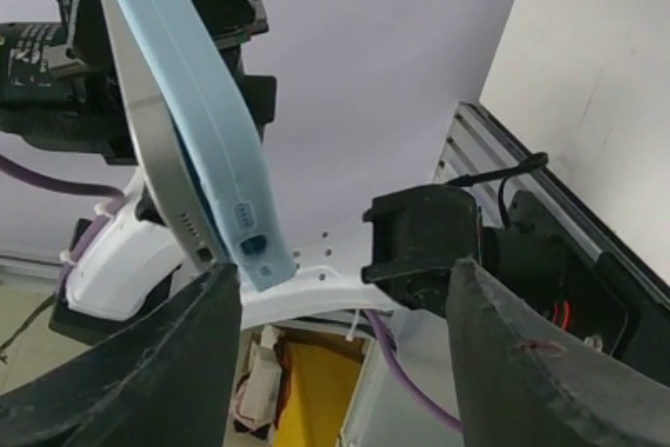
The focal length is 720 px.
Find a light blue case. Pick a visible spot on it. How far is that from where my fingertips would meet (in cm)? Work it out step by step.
Where the fingertips would meet: at (348, 272), depth ≈ 14.9 cm
Light blue case: at (194, 79), depth ≈ 12.6 cm
Ahead = object depth - fingertip depth = 12.6 - 14.9 = -2.3 cm
Right of the fingertips ≈ -2.7 cm
Down from the fingertips ≈ -3.7 cm
Total distance = sqrt(ahead^2 + right^2 + down^2) = sqrt((-2.3)^2 + (-2.7)^2 + (-3.7)^2) = 5.1 cm
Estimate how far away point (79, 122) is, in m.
0.347
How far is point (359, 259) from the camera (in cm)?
50.4
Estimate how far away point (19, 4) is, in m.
0.700
